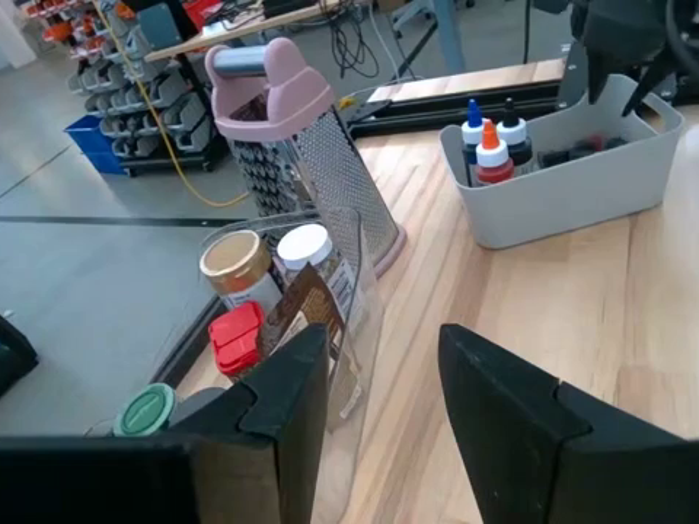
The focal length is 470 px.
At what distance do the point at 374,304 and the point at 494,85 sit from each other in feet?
1.565

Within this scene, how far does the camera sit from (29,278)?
9.043 ft

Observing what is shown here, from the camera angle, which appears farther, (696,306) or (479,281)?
(479,281)

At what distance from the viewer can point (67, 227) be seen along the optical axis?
3.145 m

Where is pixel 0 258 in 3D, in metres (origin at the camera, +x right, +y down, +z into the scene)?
(-2.353, -0.025, 3.118)

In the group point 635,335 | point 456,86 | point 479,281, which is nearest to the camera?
point 635,335

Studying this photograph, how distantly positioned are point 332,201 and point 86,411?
1.760 m

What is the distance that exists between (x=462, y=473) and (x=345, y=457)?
0.087 m

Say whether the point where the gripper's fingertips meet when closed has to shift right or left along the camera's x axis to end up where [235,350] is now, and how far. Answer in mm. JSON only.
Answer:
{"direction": "left", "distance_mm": 96}

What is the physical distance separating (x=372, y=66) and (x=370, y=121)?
8.410 feet

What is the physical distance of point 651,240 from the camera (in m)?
0.416

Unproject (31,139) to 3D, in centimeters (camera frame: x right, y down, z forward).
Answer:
(-330.2, -127.6, 481.1)

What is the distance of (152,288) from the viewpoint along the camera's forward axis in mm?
2256

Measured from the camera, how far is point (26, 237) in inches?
127.38

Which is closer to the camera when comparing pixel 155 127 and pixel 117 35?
pixel 117 35

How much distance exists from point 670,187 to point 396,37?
10.643ft

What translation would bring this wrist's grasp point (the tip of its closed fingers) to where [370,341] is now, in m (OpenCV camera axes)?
(0.010, 0.051, 0.314)

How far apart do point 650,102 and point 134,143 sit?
338.9cm

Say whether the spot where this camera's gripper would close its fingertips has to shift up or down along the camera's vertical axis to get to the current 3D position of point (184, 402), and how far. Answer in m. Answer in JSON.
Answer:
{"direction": "down", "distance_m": 0.068}

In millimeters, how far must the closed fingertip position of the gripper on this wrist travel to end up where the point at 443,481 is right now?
252

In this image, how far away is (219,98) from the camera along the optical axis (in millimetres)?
450

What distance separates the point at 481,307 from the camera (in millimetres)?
421

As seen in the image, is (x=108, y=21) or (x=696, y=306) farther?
(x=108, y=21)

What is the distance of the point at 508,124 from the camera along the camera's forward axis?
1.446 feet

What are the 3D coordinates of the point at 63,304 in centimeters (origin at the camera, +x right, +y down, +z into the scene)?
(-149.0, 22.4, 241.6)

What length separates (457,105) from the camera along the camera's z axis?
2.320ft

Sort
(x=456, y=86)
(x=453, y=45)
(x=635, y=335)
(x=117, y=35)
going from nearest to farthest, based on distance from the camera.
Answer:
1. (x=635, y=335)
2. (x=456, y=86)
3. (x=453, y=45)
4. (x=117, y=35)
